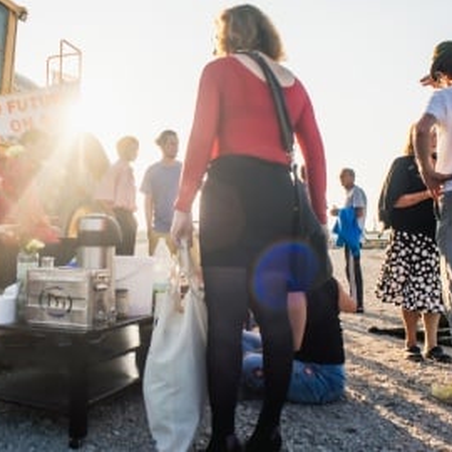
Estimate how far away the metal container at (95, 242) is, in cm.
237.5
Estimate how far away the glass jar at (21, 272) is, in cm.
226.6
